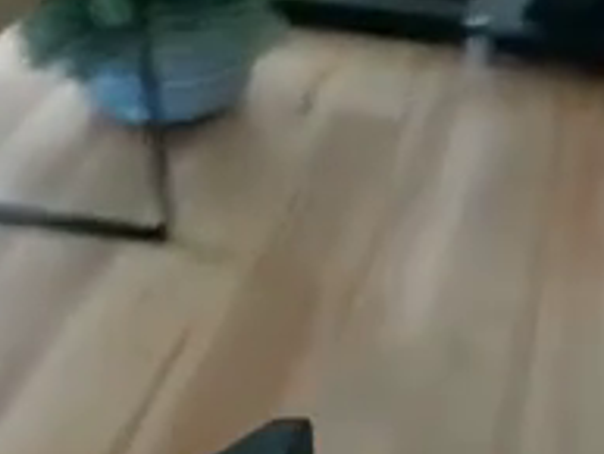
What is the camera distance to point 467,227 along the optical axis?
45.9 centimetres

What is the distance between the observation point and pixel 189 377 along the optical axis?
38.9cm

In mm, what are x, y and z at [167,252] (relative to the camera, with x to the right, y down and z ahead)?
(-56, 11, 452)

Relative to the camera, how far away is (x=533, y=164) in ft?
1.637

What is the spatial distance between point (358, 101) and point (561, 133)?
4.35 inches

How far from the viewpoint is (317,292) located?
1.395 ft

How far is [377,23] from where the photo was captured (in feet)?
2.032

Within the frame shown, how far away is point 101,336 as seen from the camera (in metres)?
0.410

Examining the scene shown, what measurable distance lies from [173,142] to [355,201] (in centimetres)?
10.3

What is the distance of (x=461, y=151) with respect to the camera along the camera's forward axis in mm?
510

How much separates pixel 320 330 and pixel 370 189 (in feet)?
0.334

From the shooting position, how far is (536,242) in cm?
44.7

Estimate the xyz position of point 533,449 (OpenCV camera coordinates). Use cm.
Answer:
(8.2, 7.9, 34.8)

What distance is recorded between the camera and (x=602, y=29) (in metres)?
0.573

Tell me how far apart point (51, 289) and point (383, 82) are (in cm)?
22.5

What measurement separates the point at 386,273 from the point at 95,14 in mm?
168

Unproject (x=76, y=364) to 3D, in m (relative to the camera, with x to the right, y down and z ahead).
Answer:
(-0.082, 0.052, 0.397)
